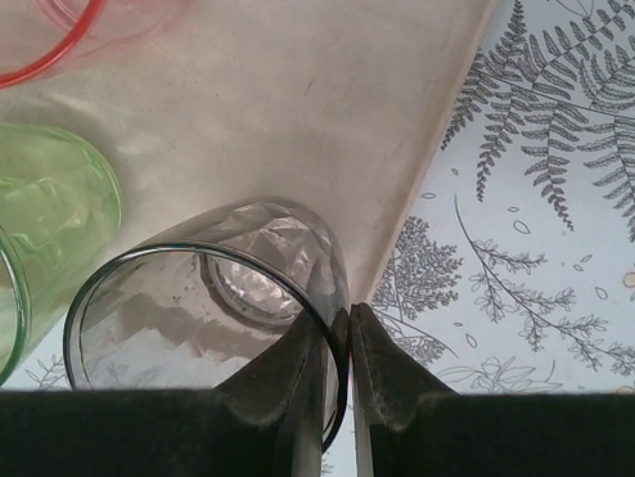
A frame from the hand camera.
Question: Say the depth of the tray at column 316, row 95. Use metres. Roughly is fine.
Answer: 0.20 m

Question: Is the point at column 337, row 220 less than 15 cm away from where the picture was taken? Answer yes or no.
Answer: no

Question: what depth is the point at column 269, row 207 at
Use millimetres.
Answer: 208 mm

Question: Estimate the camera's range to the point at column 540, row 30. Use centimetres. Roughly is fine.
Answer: 19 cm

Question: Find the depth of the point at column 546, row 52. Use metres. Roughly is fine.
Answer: 0.19 m

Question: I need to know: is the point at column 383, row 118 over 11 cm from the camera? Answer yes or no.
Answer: yes

